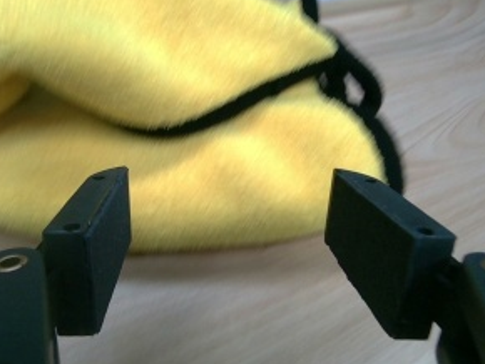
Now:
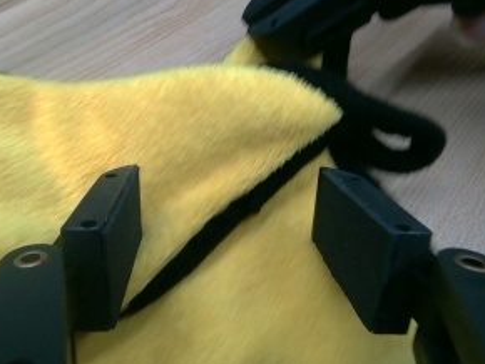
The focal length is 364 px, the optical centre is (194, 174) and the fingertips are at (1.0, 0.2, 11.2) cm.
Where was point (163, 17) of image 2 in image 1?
[459, 59]
